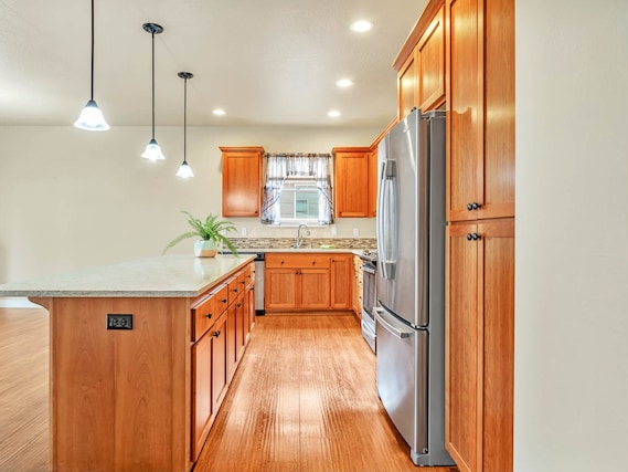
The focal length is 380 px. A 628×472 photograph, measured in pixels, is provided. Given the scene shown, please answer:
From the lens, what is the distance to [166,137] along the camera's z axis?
5626 mm

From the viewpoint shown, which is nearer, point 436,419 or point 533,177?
point 533,177

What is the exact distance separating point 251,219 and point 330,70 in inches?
105

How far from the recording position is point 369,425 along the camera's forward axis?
2.22 metres

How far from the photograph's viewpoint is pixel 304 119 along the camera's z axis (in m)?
5.35

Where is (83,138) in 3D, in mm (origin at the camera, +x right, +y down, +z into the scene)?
(-3427, -1443, 5546)

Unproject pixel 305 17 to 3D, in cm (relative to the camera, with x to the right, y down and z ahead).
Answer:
(-7, -160, 280)

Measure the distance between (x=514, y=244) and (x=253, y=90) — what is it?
3630mm

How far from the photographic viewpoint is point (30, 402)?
2.40 metres

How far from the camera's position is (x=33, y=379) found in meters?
2.77

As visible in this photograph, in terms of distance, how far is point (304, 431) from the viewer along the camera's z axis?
6.97 ft

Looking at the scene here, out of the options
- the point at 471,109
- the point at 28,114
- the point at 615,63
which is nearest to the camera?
the point at 615,63

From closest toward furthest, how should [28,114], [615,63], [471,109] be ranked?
1. [615,63]
2. [471,109]
3. [28,114]

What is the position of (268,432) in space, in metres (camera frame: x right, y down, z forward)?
(-0.25, 1.09, 2.11)

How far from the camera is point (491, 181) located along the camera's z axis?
1400mm

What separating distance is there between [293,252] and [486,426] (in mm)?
3834

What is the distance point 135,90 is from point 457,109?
3.71 m

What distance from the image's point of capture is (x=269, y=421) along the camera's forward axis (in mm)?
2232

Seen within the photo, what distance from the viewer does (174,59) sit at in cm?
342

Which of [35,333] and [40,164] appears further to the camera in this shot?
[40,164]

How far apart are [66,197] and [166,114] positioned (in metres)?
2.06

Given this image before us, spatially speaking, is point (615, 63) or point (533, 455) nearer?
point (615, 63)

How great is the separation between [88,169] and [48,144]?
2.32 ft
